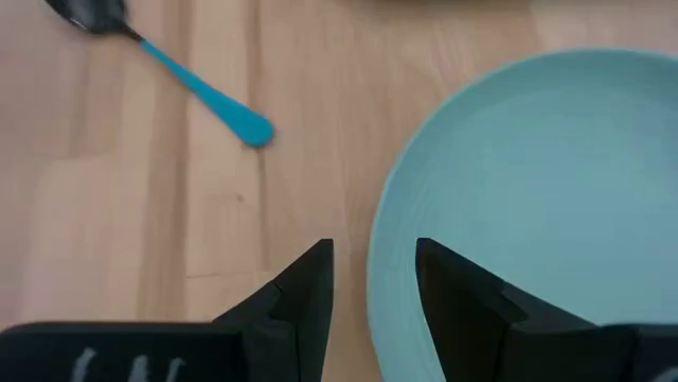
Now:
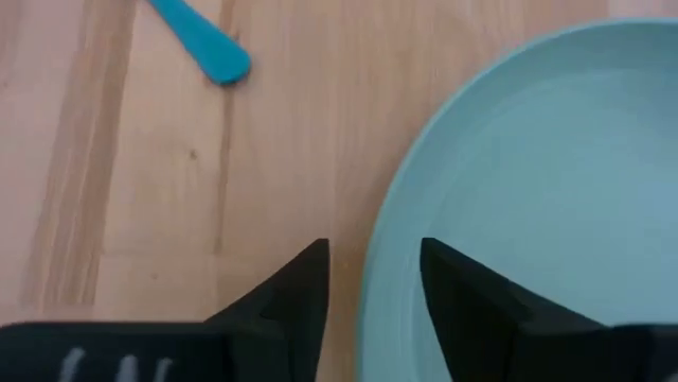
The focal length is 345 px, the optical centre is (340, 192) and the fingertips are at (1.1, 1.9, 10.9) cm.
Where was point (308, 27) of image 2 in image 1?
[311, 95]
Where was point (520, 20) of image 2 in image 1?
[470, 64]
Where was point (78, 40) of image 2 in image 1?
[154, 132]
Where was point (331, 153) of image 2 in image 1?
[338, 185]
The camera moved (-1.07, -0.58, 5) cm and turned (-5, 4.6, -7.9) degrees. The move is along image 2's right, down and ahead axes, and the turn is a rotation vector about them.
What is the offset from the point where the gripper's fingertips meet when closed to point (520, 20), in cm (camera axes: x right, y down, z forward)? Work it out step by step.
Match in image 1: (470, 64)
Lens distortion: small
Without the rotation = (470, 64) rotated by (5, -4.6, 7.9) degrees = (461, 51)
Disparity in x = 461 - 520 = -59 px
Pixels from centre = 461 - 340 = 121 px
Depth = (focal length · move right - pixels from centre · move ahead) / disparity = (345 · (-1.07) - 121 · 5) / (-59) = (-369.15 - 605) / (-59) = -974.15 / (-59) = 16.5 cm
Right of the camera = (x - centre x) · depth / focal length = (520 - 340) · 16.5 / 345 = 8.6 cm
Down from the camera = (y - centre y) · depth / focal length = (20 - 192) · 16.5 / 345 = -8.2 cm
From the fingertips = (right, down, depth) - fingertips = (8.6, -8.2, 16.5) - (1.1, 1.9, 10.9) = (7.5, -10.1, 5.6) cm
Between the fingers? no
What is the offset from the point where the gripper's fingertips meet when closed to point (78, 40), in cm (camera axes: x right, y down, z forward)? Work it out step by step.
Match in image 1: (154, 132)
Lens distortion: small
Without the rotation = (154, 132) rotated by (5, -4.6, 7.9) degrees = (125, 68)
Disparity in x = 125 - 78 = 47 px
Pixels from centre = 125 - 340 = -215 px
Depth = (focal length · move right - pixels from centre · move ahead) / disparity = (345 · (-1.07) - (-215) · 5) / 47 = (-369.15 - (-1075)) / 47 = 705.85 / 47 = 15.0 cm
Right of the camera = (x - centre x) · depth / focal length = (78 - 340) · 15.0 / 345 = -11.4 cm
Down from the camera = (y - centre y) · depth / focal length = (40 - 192) · 15.0 / 345 = -6.6 cm
From the fingertips = (right, down, depth) - fingertips = (-11.4, -6.6, 15.0) - (1.1, 1.9, 10.9) = (-12.5, -8.5, 4.1) cm
Between the fingers? no
